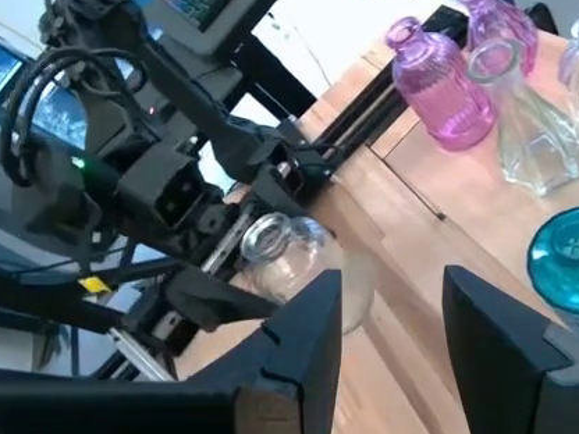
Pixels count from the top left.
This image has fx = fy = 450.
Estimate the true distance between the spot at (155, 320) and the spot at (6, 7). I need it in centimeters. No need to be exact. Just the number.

324

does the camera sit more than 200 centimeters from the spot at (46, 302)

no

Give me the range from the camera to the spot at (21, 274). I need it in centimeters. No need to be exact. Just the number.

68

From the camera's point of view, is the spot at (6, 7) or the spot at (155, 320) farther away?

spot at (6, 7)

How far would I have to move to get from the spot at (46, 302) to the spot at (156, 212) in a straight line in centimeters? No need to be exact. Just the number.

48

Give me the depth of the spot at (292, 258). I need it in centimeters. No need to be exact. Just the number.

29

